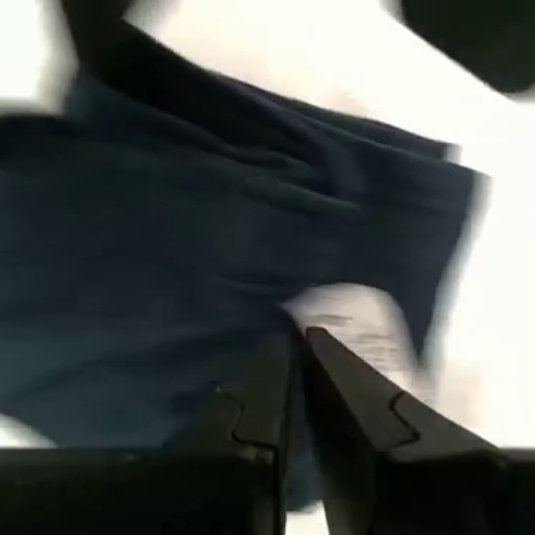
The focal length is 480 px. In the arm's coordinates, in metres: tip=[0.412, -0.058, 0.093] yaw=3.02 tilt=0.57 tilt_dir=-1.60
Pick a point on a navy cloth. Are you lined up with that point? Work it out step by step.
Navy cloth: pixel (147, 213)
Where the gripper would land: (285, 360)
Offset right in the picture ≈ -0.063 m
Offset up in the picture ≈ 0.069 m
Picture right, in the arm's axes = (cos(yaw), sin(yaw)) = (cos(3.02), sin(3.02)) = (-0.993, 0.121)
Picture up, in the arm's axes = (-sin(yaw), cos(yaw)) = (-0.121, -0.993)
Move = offset right × picture right + offset up × picture up = -0.063 × (-0.993, 0.121) + 0.069 × (-0.121, -0.993) = (0.054, -0.076) m
New position = tip + move = (0.412, -0.058) + (0.054, -0.076) = (0.466, -0.134) m
Length of the move = √(0.054² + (-0.076)²) = 0.093 m
Lined up (within 0.02 m)? 0.093 ≥ 0.02, so no
